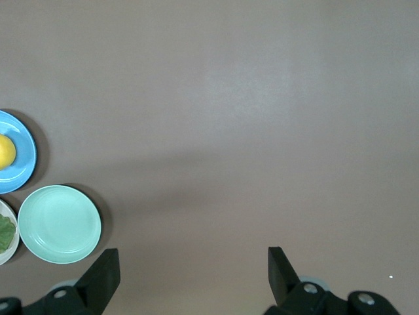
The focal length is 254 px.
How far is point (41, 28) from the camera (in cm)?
55.8
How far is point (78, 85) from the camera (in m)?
0.575
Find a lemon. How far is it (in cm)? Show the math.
Position in the image: (5, 151)
Opposite edges: (8, 138), (8, 166)
Apparent size = 166 - 138 = 28 px
True size ≈ 6.3 cm
Distance from the camera = focal length · true size / apparent size = 254 · 6.3 / 28 = 57.1 cm
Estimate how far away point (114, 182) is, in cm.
60.6
